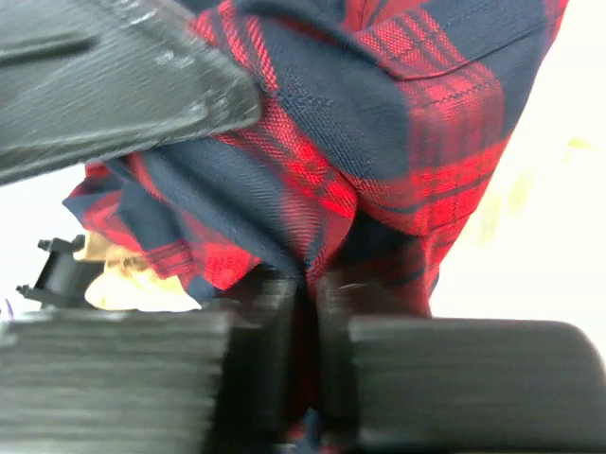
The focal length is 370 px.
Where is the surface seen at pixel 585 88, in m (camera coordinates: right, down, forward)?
(0.276, -0.149, 0.353)

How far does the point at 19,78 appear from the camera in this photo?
7.6cm

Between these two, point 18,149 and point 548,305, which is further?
point 548,305

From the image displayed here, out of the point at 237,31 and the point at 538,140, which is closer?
the point at 237,31

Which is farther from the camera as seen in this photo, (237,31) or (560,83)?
(560,83)

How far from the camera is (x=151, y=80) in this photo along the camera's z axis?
82 mm

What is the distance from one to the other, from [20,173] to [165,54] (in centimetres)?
4.3

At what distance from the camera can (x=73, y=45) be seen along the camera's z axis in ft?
0.249

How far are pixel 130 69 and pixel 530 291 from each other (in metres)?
0.341

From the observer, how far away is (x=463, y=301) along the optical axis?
1.094 ft

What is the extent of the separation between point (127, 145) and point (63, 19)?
0.027m

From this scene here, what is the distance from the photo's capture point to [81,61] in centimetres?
7.7

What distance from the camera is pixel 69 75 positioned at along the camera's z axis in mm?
77

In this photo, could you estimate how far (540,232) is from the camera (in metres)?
0.328

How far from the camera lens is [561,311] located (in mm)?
297

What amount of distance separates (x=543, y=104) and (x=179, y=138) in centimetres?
37.0

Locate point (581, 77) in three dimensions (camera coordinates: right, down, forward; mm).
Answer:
(274, -161, 355)

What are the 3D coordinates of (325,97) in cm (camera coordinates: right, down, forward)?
(0.6, -4.0, 10.3)

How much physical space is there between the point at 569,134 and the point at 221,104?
0.384 metres

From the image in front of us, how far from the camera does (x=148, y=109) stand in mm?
83

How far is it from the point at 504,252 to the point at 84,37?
348mm
